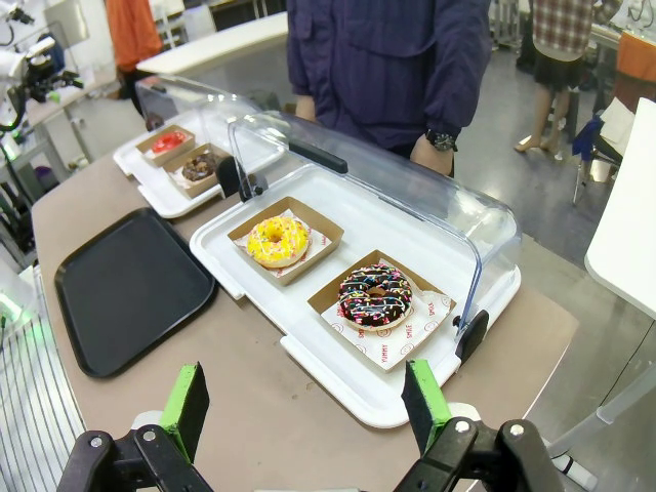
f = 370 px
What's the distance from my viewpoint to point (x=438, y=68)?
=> In this image, the depth of point (x=438, y=68) is roughly 24.5 in.
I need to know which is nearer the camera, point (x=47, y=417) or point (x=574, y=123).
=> Depth-wise, of point (x=47, y=417) and point (x=574, y=123), the nearer is point (x=47, y=417).
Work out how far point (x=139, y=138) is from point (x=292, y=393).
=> Point (x=292, y=393) lies at a distance from point (x=139, y=138) of about 33.8 in.
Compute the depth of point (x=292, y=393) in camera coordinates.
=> The z-distance from the camera to point (x=292, y=393) is 16.5 in.
